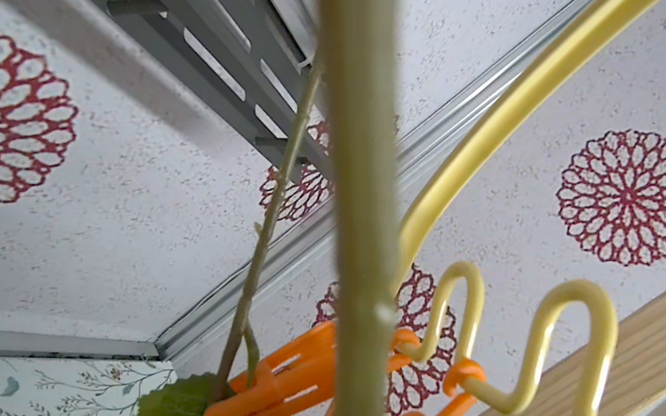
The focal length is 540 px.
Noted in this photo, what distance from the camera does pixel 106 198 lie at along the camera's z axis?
0.529 m

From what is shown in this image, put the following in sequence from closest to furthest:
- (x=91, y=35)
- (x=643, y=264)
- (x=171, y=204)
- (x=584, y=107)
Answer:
(x=91, y=35) → (x=171, y=204) → (x=643, y=264) → (x=584, y=107)

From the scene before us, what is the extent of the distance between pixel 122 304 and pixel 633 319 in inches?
22.90

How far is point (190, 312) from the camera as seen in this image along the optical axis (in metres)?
0.800

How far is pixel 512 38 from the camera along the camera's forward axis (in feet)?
2.398

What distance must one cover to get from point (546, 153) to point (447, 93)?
0.508 ft

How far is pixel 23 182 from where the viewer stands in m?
0.460

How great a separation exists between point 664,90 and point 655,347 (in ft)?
1.694

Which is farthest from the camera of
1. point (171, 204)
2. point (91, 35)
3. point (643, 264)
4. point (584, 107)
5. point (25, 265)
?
point (584, 107)

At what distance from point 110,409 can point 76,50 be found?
1.207ft

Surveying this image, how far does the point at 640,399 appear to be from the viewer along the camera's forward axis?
0.300 m

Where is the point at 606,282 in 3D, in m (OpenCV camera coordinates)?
(0.351, 0.092, 0.668)

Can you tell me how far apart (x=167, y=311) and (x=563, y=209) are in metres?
0.562

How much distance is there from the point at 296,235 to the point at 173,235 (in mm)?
200

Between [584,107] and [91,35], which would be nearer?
[91,35]

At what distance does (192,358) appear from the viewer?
2.570 ft

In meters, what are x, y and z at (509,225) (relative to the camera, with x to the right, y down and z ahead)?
(0.240, 0.026, 0.726)

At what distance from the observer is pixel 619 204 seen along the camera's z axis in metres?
0.688

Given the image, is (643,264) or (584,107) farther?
(584,107)

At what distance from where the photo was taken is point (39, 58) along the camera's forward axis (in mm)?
390

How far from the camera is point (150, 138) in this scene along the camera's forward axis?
1.645 ft

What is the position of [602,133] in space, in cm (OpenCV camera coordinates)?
(35.9, -8.9, 71.8)

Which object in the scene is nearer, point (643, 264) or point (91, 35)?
point (91, 35)
